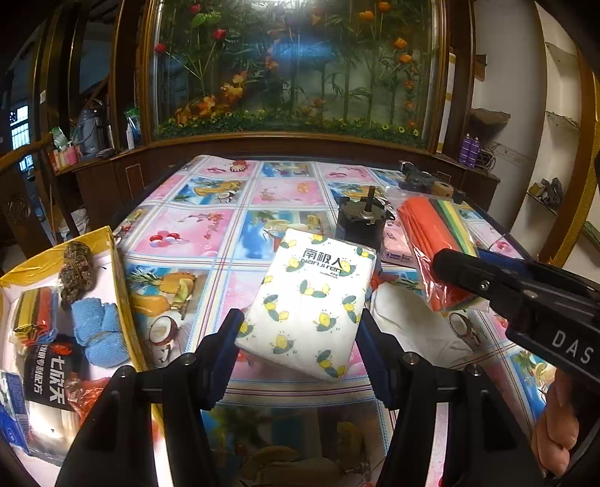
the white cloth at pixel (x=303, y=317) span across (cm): 5.0
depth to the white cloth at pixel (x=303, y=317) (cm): 10.3
